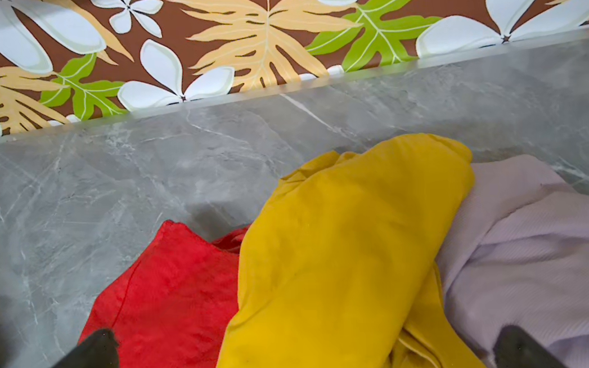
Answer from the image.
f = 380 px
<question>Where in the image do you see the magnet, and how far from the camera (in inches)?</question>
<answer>I don't see the magnet anywhere in the frame.</answer>
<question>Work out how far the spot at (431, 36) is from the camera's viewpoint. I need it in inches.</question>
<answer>19.5 inches</answer>
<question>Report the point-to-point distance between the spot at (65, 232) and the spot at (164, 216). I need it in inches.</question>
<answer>6.2 inches</answer>
